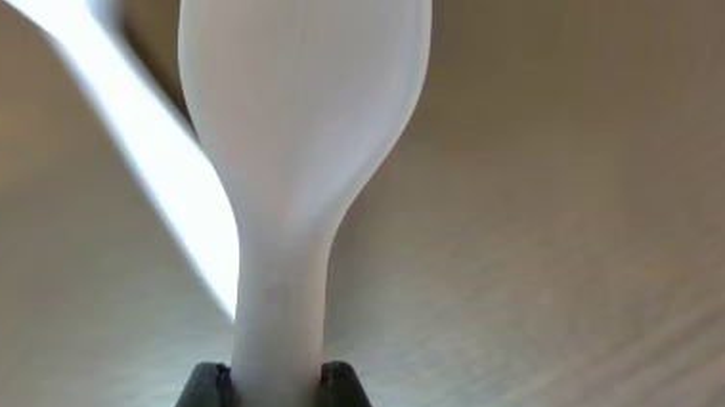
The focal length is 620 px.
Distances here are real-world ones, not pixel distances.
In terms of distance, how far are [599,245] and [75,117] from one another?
0.478 ft

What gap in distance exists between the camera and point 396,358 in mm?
176

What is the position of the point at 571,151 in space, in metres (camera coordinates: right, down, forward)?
(0.054, -0.014, 0.173)

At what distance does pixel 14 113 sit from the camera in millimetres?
158

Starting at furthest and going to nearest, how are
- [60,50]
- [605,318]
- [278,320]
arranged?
[605,318] > [60,50] > [278,320]

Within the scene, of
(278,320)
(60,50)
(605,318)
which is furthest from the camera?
(605,318)

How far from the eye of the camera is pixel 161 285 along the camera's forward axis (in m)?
0.168

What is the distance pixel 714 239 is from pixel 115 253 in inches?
6.36

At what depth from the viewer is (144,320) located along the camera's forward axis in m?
0.169

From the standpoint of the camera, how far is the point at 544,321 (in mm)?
178

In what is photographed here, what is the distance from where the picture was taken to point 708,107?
174 mm

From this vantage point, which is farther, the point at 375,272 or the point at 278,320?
the point at 375,272

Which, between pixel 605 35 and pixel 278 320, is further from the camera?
pixel 605 35

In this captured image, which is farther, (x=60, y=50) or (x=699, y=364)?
(x=699, y=364)

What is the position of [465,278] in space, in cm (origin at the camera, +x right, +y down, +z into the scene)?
(2.7, 2.0, 17.5)

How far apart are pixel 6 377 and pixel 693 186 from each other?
7.75 inches

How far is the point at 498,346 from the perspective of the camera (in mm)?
178

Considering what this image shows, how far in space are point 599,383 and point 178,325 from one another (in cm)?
11.7

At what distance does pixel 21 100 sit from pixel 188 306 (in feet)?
0.241

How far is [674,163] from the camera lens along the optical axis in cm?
17.5

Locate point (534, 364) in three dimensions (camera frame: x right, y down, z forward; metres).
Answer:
(0.046, 0.044, 0.180)

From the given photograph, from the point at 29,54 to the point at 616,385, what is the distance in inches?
7.26

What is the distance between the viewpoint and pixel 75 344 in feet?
0.551
